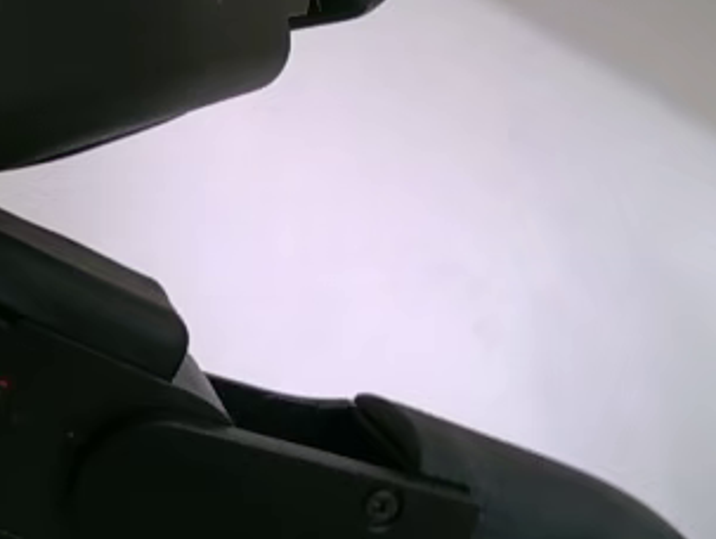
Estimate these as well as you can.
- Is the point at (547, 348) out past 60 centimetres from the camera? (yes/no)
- No.
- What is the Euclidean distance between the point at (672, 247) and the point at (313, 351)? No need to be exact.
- 20 centimetres.
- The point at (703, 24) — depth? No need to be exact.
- 49 centimetres.
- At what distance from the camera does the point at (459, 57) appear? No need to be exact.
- 44 centimetres.
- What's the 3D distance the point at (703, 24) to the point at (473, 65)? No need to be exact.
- 13 centimetres.
